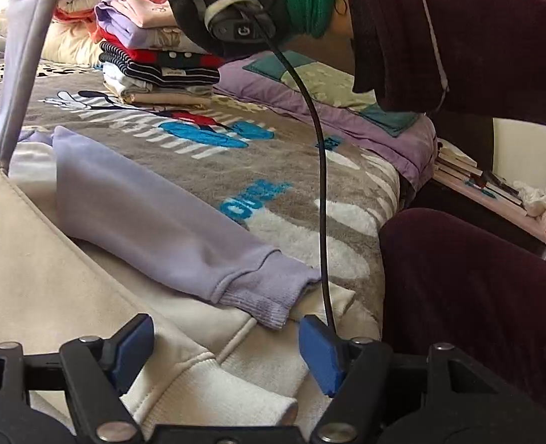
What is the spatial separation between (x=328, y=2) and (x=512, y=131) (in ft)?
3.967

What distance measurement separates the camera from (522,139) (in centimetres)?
108.4

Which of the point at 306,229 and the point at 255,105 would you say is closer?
the point at 306,229

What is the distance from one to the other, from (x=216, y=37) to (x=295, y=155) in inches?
13.50

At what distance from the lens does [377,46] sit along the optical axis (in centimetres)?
21.7

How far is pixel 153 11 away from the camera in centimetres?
53.1

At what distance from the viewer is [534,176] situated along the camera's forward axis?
110.2 cm

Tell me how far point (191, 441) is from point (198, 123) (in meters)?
0.574

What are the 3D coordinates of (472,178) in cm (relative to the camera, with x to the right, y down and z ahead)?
(60.2, -13.2, 100.5)

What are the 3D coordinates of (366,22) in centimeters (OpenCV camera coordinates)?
(6.4, -12.8, 21.2)

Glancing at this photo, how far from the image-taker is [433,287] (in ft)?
1.097

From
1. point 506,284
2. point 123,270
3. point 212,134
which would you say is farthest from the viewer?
point 212,134

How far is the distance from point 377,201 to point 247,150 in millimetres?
199

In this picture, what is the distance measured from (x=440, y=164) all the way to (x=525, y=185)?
1.169ft

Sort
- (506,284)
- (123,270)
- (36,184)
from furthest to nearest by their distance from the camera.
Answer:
(506,284) → (36,184) → (123,270)

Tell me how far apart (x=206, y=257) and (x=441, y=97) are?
0.620 feet

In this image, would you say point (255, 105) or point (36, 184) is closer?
point (36, 184)

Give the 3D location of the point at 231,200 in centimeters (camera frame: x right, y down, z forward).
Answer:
(-4.1, -2.1, 36.4)

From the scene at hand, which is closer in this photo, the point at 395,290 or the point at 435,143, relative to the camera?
the point at 395,290

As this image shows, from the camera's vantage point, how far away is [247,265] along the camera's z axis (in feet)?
0.810

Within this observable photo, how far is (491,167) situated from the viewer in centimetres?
115.9

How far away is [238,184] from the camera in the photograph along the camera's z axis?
402mm

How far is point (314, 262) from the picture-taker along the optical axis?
313mm
